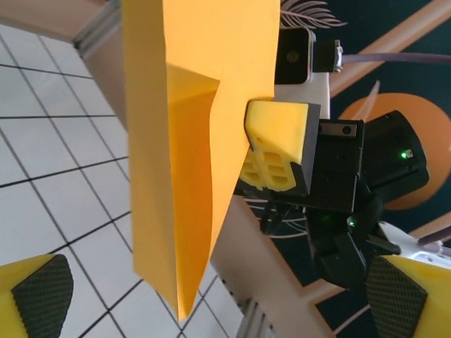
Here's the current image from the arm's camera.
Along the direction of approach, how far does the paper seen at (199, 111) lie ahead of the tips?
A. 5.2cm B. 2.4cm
A. 5.2cm
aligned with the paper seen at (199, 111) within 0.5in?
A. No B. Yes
A. No
